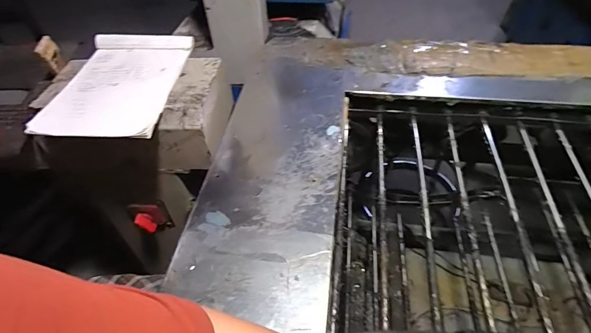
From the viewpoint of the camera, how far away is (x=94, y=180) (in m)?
0.689

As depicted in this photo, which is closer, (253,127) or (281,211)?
(281,211)

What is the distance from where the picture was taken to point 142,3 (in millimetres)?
1979

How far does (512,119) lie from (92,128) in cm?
74.1

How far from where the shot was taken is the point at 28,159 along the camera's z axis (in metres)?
0.660

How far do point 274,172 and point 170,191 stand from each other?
25.8cm

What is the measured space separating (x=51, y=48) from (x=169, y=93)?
24.3cm

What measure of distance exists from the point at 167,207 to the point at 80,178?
6.72 inches

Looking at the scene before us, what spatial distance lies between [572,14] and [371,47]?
41.68 inches

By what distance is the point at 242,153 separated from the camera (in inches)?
23.15

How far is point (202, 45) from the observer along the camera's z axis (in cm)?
96.8

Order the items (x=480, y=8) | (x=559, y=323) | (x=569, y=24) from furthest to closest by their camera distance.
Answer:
(x=480, y=8)
(x=569, y=24)
(x=559, y=323)

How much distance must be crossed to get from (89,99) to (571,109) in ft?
2.830

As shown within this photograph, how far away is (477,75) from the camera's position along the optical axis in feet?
2.404

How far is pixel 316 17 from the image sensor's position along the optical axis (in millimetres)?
1020

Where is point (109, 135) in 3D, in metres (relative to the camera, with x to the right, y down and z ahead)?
(-0.273, -0.046, 0.524)

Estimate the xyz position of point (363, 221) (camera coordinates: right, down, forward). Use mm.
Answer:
(224, 182, 1167)

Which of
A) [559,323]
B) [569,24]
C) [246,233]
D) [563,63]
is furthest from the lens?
[569,24]

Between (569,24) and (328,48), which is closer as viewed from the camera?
(328,48)

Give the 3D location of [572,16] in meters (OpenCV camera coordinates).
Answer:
(1.042, -0.566, 1.339)

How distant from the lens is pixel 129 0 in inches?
77.04

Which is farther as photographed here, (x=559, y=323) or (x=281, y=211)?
(x=559, y=323)

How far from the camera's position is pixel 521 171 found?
85.1 cm
